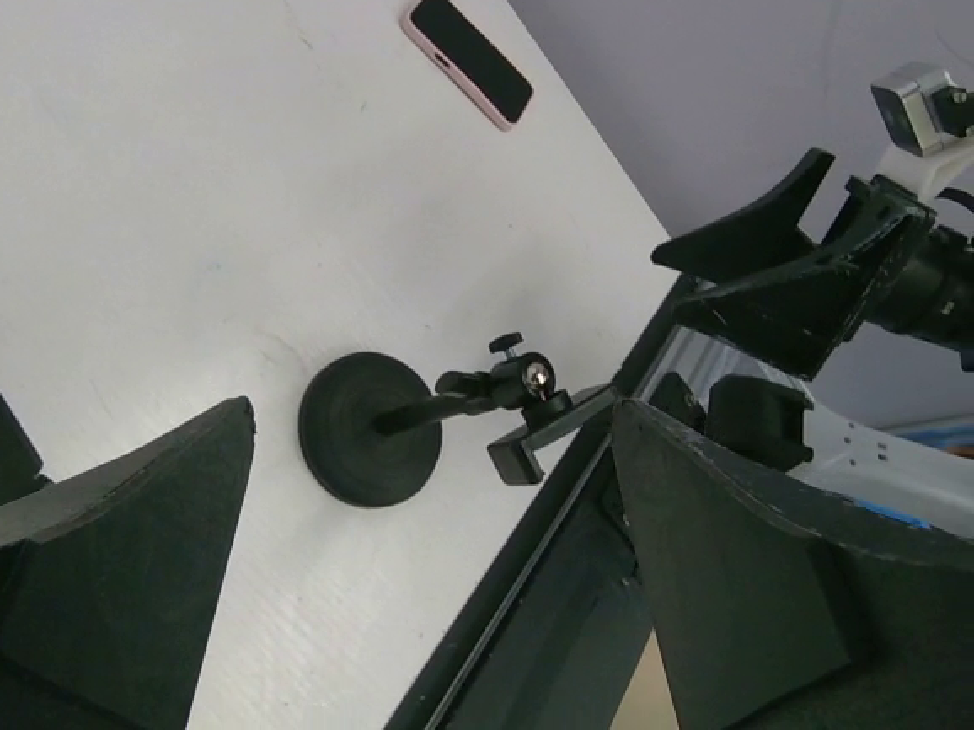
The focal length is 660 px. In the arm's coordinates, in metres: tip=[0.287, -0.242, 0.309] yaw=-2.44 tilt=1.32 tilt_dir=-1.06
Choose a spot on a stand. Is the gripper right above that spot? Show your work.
Stand: at (373, 429)
Where the gripper would land: (123, 519)
Offset right in the picture ≈ 0.149 m
Offset up in the picture ≈ 0.069 m
Picture right, in the arm's axes = (cos(yaw), sin(yaw)) = (cos(-2.44), sin(-2.44)) = (-0.764, -0.645)
Picture up, in the arm's axes = (-sin(yaw), cos(yaw)) = (0.645, -0.764)
Move = offset right × picture right + offset up × picture up = 0.149 × (-0.764, -0.645) + 0.069 × (0.645, -0.764) = (-0.069, -0.149) m
Goal = tip + move = (0.287, -0.242) + (-0.069, -0.149) = (0.218, -0.391) m
Length of the move = √((-0.069)² + (-0.149)²) = 0.164 m
Lined up (within 0.02 m)? 0.164 ≥ 0.02, so no
